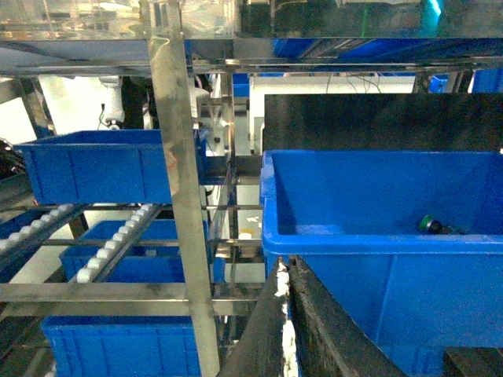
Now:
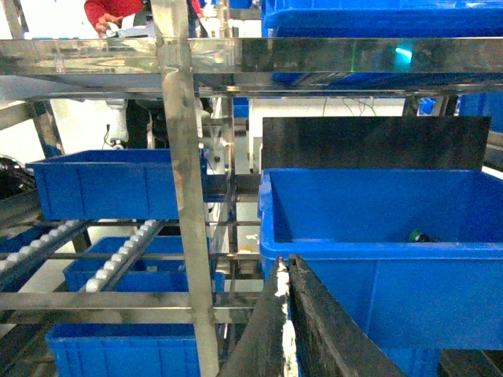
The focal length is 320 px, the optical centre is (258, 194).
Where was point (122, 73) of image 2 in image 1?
[103, 39]
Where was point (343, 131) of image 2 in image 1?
[352, 109]
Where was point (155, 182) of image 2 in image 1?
[151, 165]
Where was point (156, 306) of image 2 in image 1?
[151, 298]
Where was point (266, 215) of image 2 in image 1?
[269, 203]
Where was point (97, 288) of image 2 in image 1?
[88, 278]
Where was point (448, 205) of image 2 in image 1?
[462, 189]
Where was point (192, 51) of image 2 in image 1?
[183, 12]
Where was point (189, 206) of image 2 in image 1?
[184, 192]
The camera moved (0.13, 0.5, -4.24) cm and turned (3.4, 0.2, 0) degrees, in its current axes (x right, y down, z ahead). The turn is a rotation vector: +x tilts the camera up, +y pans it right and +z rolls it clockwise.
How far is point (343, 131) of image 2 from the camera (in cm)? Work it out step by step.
Same point in image 1: (352, 109)
Lens distortion: small
With the camera's turn undone = (352, 109) rotated by (-3.4, -0.2, 0) degrees = (350, 129)
Shift in x = 350 - 343 = 7 px, too small to triangulate
Depth by eye ≈ 66.6 cm
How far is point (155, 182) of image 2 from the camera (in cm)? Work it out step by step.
Same point in image 1: (151, 165)
Lens distortion: small
With the camera's turn undone = (151, 165) rotated by (-3.4, -0.2, 0) degrees = (150, 184)
Shift in x = 150 - 155 = -5 px, too small to triangulate
Depth by eye ≈ 87.5 cm
